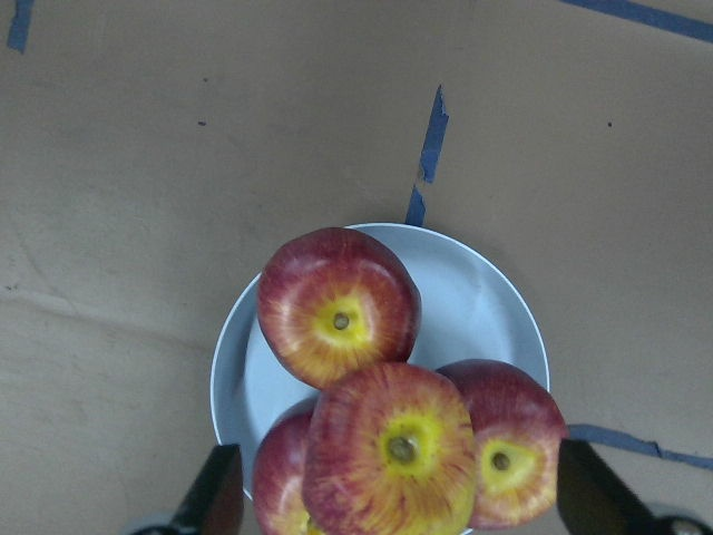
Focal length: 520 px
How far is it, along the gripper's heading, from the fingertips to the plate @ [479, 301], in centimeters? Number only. 12.9
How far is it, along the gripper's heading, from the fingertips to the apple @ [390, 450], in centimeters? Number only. 1.4
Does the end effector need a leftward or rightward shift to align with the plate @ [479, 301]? right
